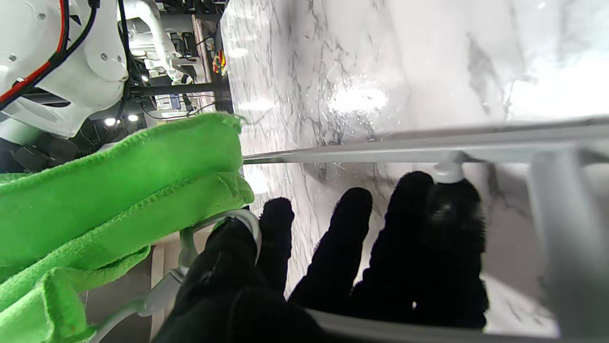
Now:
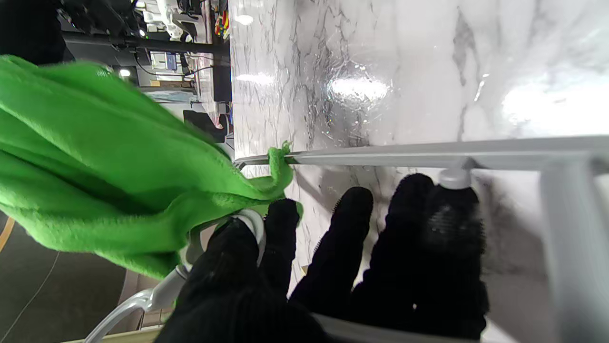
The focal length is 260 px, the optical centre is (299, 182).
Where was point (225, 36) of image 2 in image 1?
[223, 73]
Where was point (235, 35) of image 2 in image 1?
[232, 70]
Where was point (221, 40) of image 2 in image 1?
[220, 77]
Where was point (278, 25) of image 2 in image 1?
[274, 61]
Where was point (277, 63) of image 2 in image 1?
[278, 97]
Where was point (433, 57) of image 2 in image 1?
[447, 86]
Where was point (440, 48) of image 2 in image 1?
[454, 76]
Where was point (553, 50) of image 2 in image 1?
[591, 73]
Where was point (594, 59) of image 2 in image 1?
out of view
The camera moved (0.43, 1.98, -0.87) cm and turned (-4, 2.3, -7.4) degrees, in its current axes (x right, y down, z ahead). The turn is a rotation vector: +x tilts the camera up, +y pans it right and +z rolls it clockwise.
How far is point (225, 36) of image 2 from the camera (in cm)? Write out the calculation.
Match in image 1: (223, 73)
Lens distortion: small
Corrected for the turn = (223, 73) rotated by (4, -2.3, 7.4) degrees = (225, 39)
Disparity in y = 39 - 36 = 3 px, too small to triangulate
Depth by eye ~ 111.8 cm
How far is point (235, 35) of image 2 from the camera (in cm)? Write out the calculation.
Match in image 1: (232, 70)
Lens distortion: small
Corrected for the turn = (232, 70) rotated by (4, -2.3, 7.4) degrees = (235, 38)
Disparity in y = 38 - 35 = 3 px, too small to triangulate
Depth by eye ~ 70.3 cm
